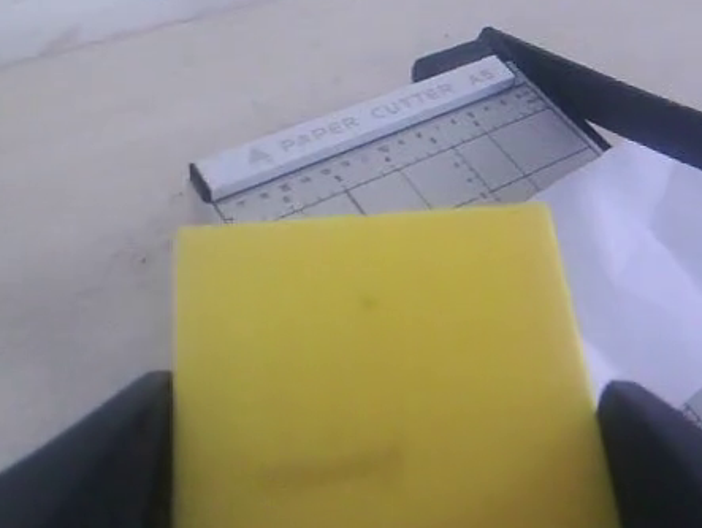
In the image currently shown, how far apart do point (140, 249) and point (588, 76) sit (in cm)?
22.3

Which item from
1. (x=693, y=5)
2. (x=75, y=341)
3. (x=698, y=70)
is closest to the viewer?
(x=75, y=341)

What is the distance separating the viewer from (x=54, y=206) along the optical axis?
35.9 cm

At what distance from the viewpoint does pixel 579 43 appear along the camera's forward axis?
0.465m

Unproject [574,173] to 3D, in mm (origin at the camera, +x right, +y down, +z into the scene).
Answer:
(102, -41, 342)

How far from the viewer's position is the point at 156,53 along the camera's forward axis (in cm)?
42.6

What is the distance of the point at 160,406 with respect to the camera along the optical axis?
0.106 metres

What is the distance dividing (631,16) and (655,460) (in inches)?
17.94

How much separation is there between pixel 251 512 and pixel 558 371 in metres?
0.047

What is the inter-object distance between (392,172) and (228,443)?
0.812ft

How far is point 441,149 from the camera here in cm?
35.1

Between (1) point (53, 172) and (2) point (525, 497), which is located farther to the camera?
(1) point (53, 172)

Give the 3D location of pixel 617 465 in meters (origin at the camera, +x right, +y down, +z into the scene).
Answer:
(0.038, 0.029, 0.107)

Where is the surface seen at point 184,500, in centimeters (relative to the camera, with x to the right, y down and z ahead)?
(-2.1, 3.1, 10.1)

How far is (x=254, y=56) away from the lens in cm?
43.3

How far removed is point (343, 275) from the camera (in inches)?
4.51

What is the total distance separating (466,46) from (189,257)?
312mm

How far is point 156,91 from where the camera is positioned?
409 millimetres

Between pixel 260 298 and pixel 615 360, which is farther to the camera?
pixel 615 360

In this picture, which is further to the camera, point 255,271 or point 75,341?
point 75,341

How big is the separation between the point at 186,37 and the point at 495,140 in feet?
0.630

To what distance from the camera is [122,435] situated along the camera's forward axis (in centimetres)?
9.6

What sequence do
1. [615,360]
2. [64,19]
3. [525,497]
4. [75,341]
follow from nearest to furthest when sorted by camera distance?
1. [525,497]
2. [615,360]
3. [75,341]
4. [64,19]
